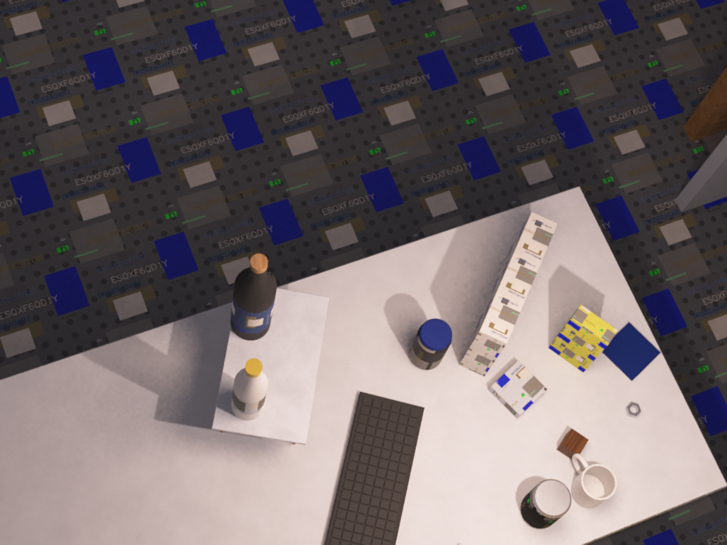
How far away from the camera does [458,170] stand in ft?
13.048

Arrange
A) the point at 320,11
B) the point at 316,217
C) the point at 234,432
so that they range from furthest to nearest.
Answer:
the point at 320,11, the point at 316,217, the point at 234,432

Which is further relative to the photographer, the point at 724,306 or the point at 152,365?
the point at 724,306

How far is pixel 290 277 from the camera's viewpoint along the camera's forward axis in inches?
149.22

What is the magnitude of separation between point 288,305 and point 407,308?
276 millimetres

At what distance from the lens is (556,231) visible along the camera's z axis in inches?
114.20

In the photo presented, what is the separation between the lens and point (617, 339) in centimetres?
281.9

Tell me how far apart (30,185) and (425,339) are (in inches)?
62.81

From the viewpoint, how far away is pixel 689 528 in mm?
3665

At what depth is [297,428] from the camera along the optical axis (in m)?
2.557

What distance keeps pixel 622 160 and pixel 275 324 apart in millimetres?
1758

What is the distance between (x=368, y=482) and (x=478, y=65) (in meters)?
1.829

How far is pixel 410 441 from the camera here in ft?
8.772

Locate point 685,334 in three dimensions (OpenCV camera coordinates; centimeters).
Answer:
(90.1, 17.4, 387.4)

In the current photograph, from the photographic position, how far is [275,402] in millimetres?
2571

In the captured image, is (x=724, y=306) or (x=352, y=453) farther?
(x=724, y=306)

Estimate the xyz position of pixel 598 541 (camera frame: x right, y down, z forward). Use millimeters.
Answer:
(616, 705, 3621)
